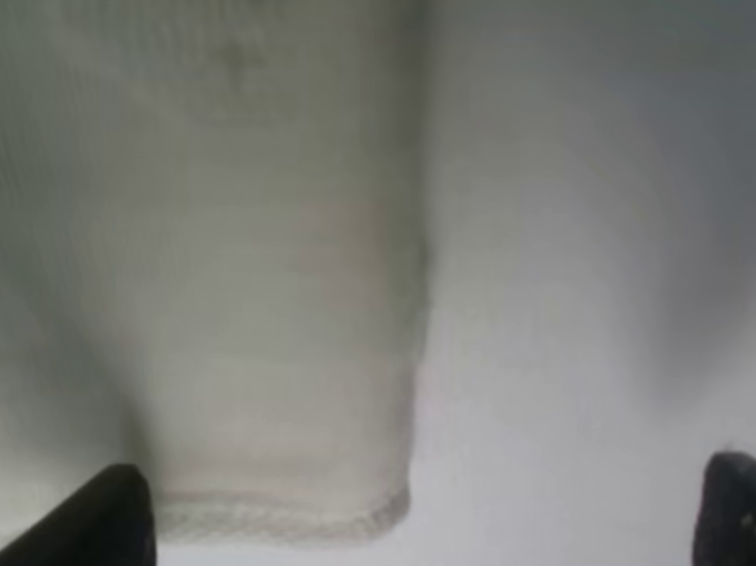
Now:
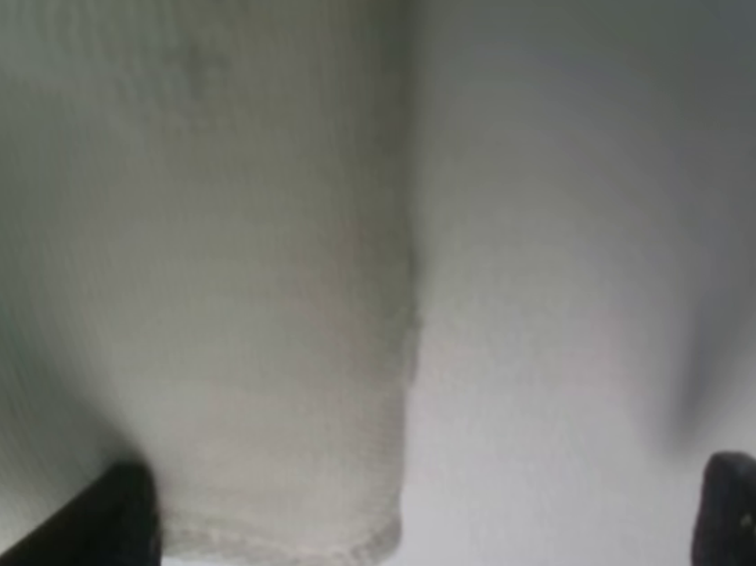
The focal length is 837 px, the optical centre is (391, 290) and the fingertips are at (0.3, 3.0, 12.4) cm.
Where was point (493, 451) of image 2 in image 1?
[496, 425]
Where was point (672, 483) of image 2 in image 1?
[665, 454]
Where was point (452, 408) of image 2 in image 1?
[458, 384]
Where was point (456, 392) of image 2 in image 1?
[462, 369]
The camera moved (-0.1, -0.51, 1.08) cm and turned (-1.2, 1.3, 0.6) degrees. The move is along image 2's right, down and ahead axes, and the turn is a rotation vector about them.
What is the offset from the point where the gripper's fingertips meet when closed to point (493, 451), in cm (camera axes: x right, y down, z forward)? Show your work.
Match in image 1: (496, 425)
Lens distortion: small
Corrected for the turn = (496, 425) rotated by (1.2, -1.3, -0.6) degrees = (478, 406)
Shift in y = 406 − 451 = -45 px
Pixels from centre = 406 − 290 = 116 px
Depth = (focal length × move down − pixels from centre × move ahead) ÷ shift = (837 × (-0.51) − 116 × 1.08) ÷ (-45) = (-426.87 − 125.28) ÷ (-45) = -552.15 ÷ (-45) = 12.3 cm
Right of the camera = (x − centre x) × depth ÷ focal length = (493 − 391) × 12.3 ÷ 837 = 1.5 cm
Down from the camera = (y − centre y) × depth ÷ focal length = (451 − 290) × 12.3 ÷ 837 = 2.4 cm
Offset = (right, down, depth) − fingertips = (1.5, 2.4, 12.3) − (0.3, 3.0, 12.4) = (1.2, -0.6, -0.1) cm
Would the fingertips close on that exact spot? yes
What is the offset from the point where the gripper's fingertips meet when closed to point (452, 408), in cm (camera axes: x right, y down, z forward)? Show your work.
Match in image 1: (458, 384)
Lens distortion: small
Corrected for the turn = (458, 384) rotated by (1.2, -1.3, -0.6) degrees = (440, 366)
Shift in y = 366 − 408 = -42 px
Pixels from centre = 366 − 290 = 76 px
Depth = (focal length × move down − pixels from centre × move ahead) ÷ shift = (837 × (-0.51) − 76 × 1.08) ÷ (-42) = (-426.87 − 82.08) ÷ (-42) = -508.95 ÷ (-42) = 12.1 cm
Right of the camera = (x − centre x) × depth ÷ focal length = (452 − 391) × 12.1 ÷ 837 = 0.9 cm
Down from the camera = (y − centre y) × depth ÷ focal length = (408 − 290) × 12.1 ÷ 837 = 1.7 cm
Offset = (right, down, depth) − fingertips = (0.9, 1.7, 12.1) − (0.3, 3.0, 12.4) = (0.6, -1.3, -0.3) cm
Would the fingertips close on that exact spot? maybe
